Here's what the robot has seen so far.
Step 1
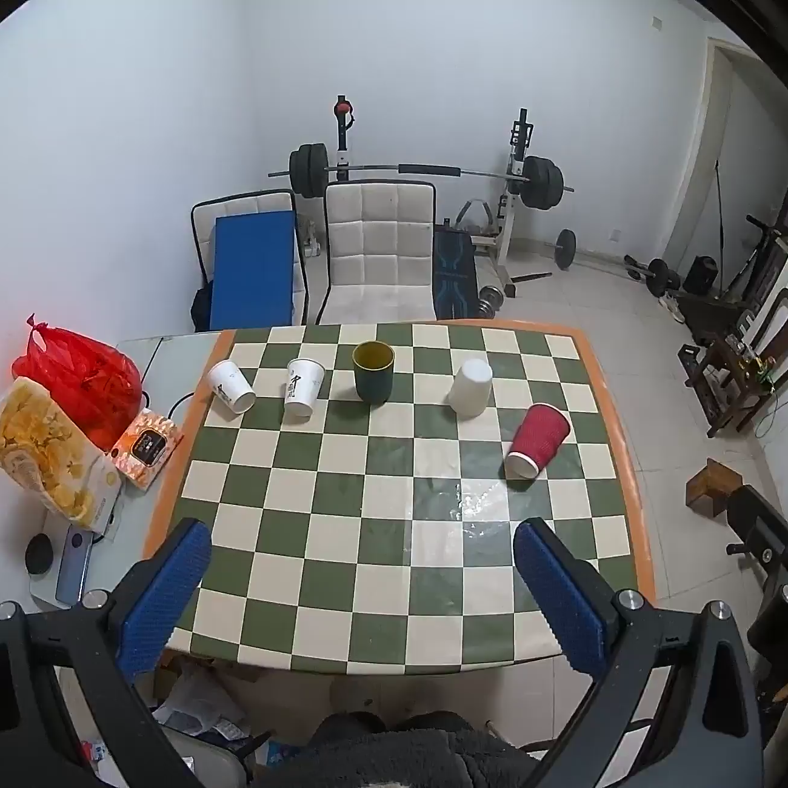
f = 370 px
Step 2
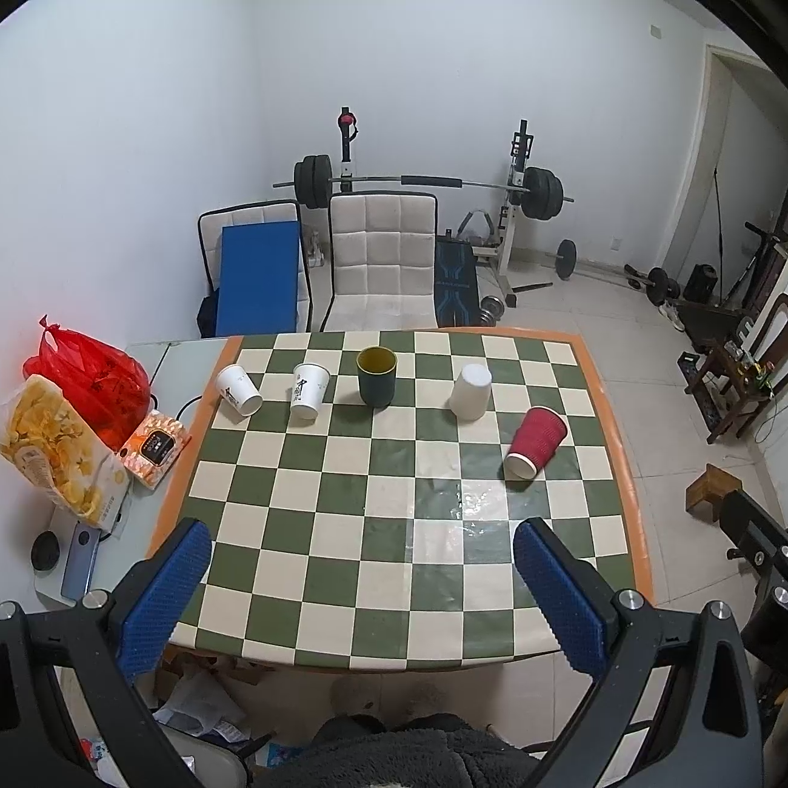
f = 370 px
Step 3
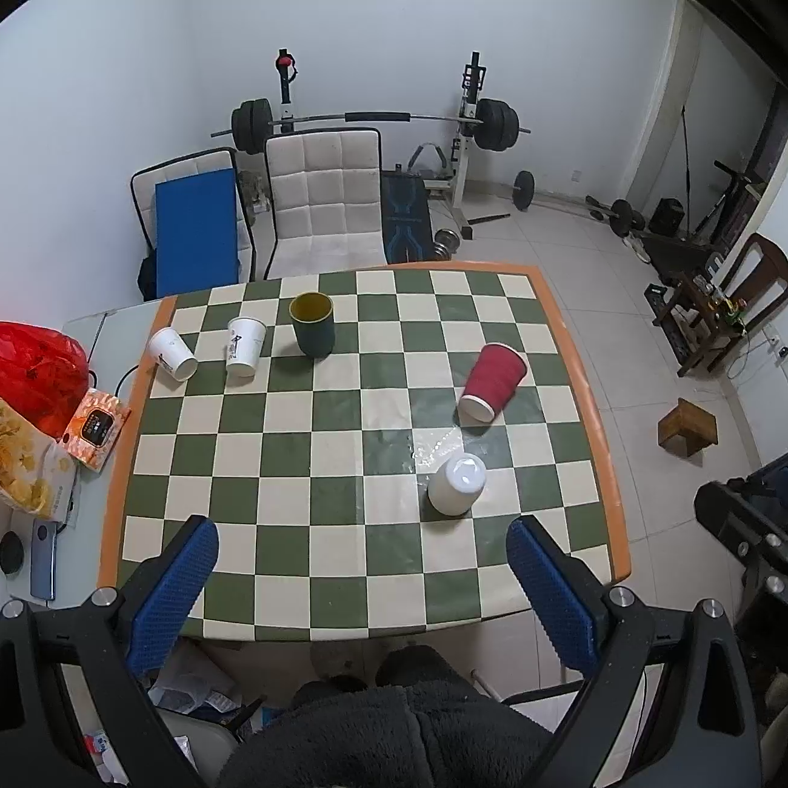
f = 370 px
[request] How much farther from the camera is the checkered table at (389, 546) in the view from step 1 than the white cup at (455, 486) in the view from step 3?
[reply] 8.2 cm.
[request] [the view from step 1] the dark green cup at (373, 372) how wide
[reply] 6.4 cm.
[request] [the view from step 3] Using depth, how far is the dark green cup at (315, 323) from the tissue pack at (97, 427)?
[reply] 42.3 cm.
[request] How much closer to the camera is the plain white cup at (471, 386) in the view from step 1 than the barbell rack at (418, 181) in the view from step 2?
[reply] 111.3 cm.
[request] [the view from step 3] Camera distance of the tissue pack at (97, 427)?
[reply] 53.1 cm.
